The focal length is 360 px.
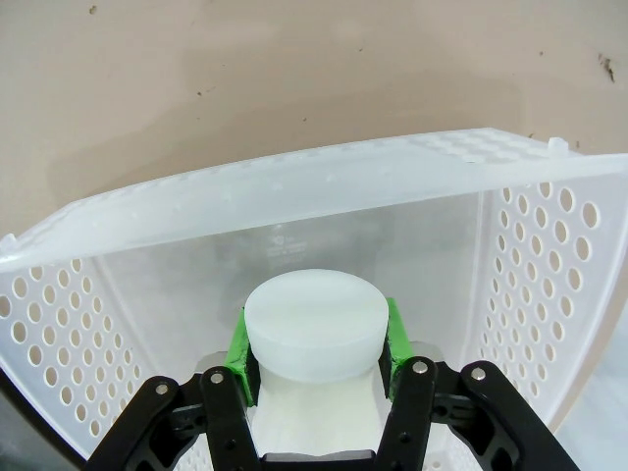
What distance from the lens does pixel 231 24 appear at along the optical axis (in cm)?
10.9

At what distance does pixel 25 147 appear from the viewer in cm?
12.1

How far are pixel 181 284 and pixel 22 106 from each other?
0.117 m

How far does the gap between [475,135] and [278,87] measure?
7.6 centimetres

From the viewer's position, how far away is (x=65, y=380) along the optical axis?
4.55 inches

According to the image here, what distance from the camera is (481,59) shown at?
0.397ft

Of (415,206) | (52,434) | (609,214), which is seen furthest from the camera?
(52,434)

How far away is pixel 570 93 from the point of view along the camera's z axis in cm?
12.7

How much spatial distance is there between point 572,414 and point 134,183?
445 millimetres

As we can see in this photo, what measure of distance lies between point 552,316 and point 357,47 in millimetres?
127

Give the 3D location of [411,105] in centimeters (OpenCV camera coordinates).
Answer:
(3.8, -5.5, 13.0)

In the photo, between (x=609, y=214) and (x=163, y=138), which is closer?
(x=609, y=214)

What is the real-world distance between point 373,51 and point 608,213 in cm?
9.9

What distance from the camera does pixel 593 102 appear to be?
128 mm

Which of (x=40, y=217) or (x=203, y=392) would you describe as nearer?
(x=203, y=392)

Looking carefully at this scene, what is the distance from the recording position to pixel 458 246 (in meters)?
0.163

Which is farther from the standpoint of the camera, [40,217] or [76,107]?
[40,217]

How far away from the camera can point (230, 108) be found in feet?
0.412

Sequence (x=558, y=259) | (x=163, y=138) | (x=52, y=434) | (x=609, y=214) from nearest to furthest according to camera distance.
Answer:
(x=609, y=214), (x=558, y=259), (x=163, y=138), (x=52, y=434)

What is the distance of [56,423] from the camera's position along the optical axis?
0.104 meters

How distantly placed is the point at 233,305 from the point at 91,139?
0.102 metres

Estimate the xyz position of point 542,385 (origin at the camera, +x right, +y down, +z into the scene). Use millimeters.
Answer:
(99, 61, 124)

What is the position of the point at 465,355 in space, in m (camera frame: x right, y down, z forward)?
(0.095, 0.070, 0.203)
